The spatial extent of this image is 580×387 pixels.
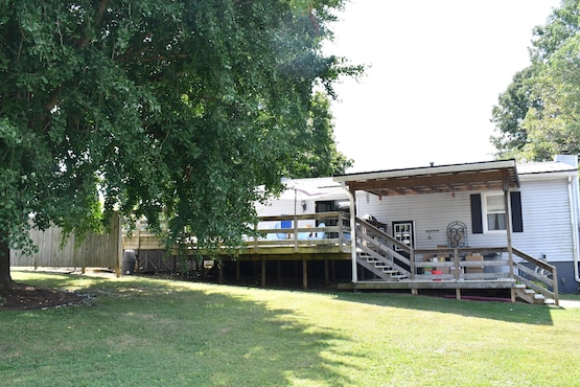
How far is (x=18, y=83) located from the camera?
20.7 ft

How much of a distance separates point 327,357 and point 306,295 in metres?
6.03

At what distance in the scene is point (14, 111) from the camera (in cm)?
681

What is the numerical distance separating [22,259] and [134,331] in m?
13.8

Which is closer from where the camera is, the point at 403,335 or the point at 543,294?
the point at 403,335

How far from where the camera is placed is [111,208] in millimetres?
10285

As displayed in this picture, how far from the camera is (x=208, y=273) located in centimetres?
1746

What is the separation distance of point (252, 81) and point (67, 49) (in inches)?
117

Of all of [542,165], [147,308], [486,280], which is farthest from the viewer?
[542,165]

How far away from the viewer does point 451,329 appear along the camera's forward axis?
8.16 metres

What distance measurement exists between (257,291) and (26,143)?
296 inches

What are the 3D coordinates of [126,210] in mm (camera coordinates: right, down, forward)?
(-3358, 353, 10318)

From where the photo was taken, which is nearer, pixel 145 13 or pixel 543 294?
pixel 145 13

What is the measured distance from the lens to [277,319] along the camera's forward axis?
8.66m

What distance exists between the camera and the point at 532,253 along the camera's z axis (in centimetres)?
1519

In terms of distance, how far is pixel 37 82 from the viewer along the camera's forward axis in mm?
6303

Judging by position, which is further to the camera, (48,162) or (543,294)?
(543,294)

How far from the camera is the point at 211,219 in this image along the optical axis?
326 inches

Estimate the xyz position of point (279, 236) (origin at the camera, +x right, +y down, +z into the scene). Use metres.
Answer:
(-0.35, 1.44, 16.73)

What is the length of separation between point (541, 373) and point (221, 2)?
6.70m

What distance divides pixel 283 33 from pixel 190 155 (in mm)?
2903

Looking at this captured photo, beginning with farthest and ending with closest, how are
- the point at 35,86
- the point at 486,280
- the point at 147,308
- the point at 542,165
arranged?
the point at 542,165, the point at 486,280, the point at 147,308, the point at 35,86

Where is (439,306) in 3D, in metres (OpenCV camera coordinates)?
(3.18, 2.41, 10.75)
